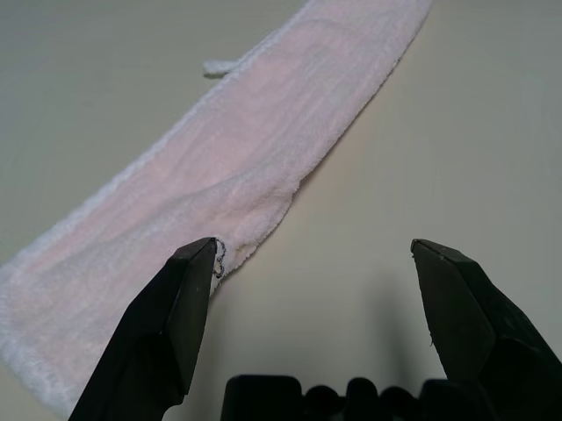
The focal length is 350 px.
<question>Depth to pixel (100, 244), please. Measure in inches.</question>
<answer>about 7 inches</answer>
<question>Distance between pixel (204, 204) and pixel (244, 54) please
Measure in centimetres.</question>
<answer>about 17 centimetres</answer>
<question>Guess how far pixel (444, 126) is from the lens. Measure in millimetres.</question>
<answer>about 224 millimetres</answer>
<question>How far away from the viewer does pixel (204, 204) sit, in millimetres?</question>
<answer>about 192 millimetres</answer>
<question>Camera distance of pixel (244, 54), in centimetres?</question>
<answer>about 29 centimetres</answer>
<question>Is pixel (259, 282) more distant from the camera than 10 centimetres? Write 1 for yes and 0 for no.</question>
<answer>1</answer>
